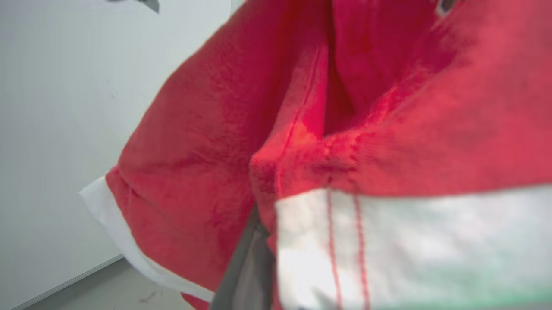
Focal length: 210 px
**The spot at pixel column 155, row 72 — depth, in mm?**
453 mm

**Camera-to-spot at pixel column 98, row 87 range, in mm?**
384 mm

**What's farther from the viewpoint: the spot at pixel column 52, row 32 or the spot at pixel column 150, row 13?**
The spot at pixel column 150, row 13

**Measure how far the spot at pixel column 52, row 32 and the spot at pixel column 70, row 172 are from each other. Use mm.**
253 mm

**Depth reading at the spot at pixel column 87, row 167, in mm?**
424 mm

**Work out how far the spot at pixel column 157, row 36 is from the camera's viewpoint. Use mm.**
426 mm

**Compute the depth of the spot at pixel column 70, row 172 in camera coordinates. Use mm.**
402 mm

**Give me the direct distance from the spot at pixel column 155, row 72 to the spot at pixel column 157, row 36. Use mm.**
72 mm

